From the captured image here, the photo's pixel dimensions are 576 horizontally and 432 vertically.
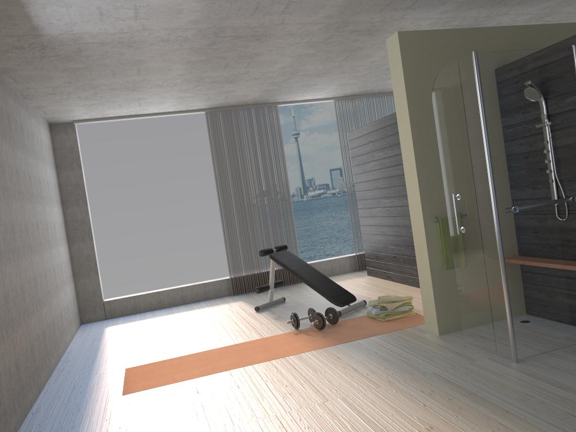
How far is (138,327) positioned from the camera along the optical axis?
617cm

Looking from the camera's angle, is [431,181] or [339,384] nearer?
[339,384]

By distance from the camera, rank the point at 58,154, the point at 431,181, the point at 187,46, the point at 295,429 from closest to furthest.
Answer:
the point at 295,429 < the point at 431,181 < the point at 187,46 < the point at 58,154

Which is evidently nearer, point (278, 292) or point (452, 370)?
point (452, 370)

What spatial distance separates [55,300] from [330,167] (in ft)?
106

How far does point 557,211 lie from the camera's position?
342 centimetres

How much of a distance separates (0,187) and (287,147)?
34.0 meters

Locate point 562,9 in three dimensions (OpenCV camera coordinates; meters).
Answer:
(2.72, -2.05, 4.95)

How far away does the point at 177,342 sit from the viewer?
513 centimetres

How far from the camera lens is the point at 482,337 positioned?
361 cm

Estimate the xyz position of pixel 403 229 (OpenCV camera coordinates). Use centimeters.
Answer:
(144, 16, 621)

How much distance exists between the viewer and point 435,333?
4164 millimetres

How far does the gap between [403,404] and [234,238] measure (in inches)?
186

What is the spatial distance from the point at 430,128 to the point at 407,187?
1.71 feet

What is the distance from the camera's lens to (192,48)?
4504 mm

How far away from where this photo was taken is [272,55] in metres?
5.09

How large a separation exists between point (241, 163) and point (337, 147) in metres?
29.8

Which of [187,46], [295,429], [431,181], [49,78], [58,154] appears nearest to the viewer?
[295,429]

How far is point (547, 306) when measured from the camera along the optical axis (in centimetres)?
339

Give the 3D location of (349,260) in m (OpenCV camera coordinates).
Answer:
(0.98, 0.70, 7.96)

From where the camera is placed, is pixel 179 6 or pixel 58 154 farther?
pixel 58 154

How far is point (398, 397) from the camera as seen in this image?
3.04 metres

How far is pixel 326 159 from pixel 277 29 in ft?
107
